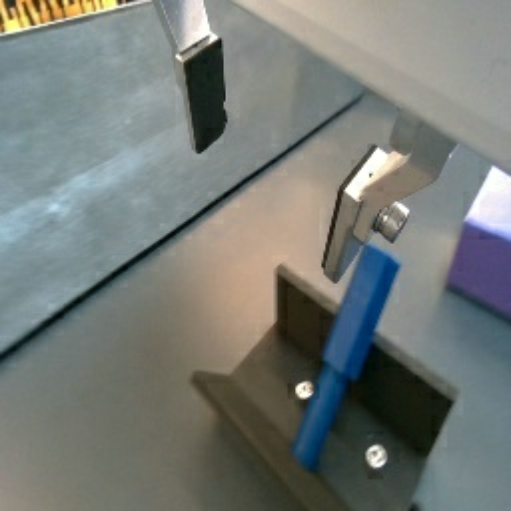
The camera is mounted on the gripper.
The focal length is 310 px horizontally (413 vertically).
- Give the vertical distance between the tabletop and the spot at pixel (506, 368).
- Approximately 0 millimeters
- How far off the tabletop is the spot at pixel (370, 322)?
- Approximately 65 millimeters
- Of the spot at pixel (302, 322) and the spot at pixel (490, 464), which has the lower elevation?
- The spot at pixel (490, 464)
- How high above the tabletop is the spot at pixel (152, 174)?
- Approximately 42 millimeters
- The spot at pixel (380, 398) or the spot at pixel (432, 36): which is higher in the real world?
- The spot at pixel (432, 36)
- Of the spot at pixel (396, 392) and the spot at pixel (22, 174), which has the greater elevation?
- The spot at pixel (22, 174)
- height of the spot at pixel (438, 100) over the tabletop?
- Approximately 174 millimeters
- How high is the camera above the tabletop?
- Approximately 196 millimeters
